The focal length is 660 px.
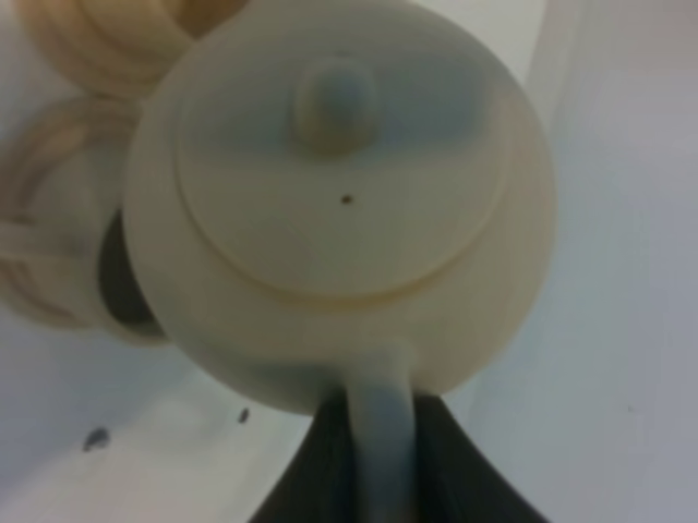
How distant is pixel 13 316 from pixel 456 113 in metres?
0.160

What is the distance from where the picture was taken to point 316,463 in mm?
93

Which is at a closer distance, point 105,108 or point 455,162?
point 455,162

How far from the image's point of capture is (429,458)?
95mm

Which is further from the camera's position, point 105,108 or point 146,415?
point 146,415

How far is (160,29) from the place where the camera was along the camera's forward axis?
0.183 metres

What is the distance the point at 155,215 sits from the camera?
119mm

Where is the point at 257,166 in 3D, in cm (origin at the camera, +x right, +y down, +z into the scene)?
(-1.7, -1.7, 11.7)

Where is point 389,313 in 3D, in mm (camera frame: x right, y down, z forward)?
(6, 8, 113)

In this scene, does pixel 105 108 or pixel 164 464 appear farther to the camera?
pixel 164 464

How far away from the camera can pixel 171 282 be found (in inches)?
4.63

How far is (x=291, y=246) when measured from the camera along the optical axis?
11.3 cm

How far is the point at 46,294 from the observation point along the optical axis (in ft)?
0.666

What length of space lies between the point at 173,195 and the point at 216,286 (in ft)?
0.060

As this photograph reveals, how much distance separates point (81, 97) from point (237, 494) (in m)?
0.214

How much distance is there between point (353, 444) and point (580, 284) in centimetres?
40.0

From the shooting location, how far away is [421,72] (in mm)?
123

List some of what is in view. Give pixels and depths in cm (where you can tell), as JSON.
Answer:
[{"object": "brown teapot", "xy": [339, 197], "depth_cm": 11.6}, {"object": "teacup", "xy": [55, 239]}]
